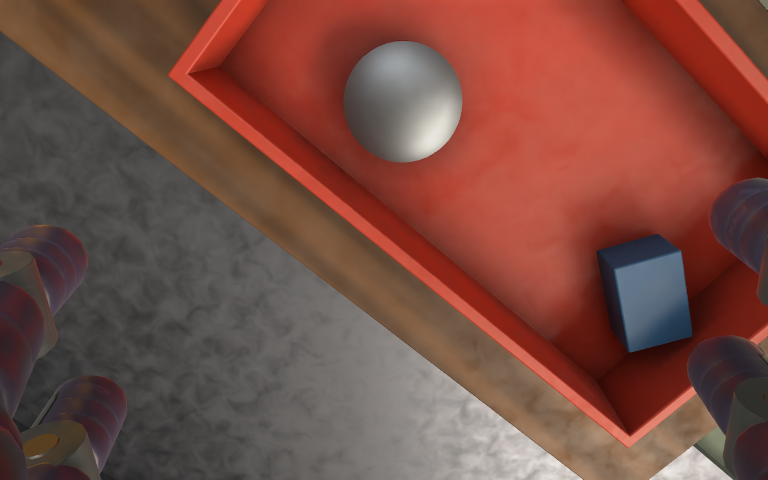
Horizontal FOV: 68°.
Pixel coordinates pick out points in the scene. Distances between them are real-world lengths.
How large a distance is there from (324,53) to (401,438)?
1345 millimetres

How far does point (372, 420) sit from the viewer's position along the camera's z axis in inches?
62.74

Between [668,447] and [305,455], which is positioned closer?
[668,447]

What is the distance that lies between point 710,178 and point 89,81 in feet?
1.878

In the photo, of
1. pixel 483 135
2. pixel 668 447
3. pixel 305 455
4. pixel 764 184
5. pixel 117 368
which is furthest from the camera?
pixel 305 455

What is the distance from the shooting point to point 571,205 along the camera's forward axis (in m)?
0.530

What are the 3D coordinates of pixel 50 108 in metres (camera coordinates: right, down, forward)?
(-0.752, -0.296, 1.292)

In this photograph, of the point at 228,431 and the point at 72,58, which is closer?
the point at 72,58

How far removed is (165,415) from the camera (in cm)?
158.1

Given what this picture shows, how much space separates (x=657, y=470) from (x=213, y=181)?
60.5 centimetres

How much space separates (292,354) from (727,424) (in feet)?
4.728

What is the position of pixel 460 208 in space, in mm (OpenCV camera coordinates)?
(71, -29, 530)

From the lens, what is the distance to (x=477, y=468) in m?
1.655

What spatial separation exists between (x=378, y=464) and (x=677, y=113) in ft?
4.588

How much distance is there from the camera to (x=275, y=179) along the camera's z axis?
55.5 centimetres

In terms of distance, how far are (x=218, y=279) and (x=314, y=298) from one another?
245mm

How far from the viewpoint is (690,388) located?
500 mm

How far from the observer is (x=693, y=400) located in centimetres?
64.8

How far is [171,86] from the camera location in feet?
1.718

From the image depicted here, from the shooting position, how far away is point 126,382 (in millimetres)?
1543

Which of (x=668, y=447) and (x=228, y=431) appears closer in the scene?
(x=668, y=447)

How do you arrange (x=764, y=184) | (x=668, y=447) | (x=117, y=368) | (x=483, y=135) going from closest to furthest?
(x=764, y=184), (x=483, y=135), (x=668, y=447), (x=117, y=368)

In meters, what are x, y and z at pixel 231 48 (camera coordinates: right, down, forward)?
(-0.127, -0.159, 0.476)
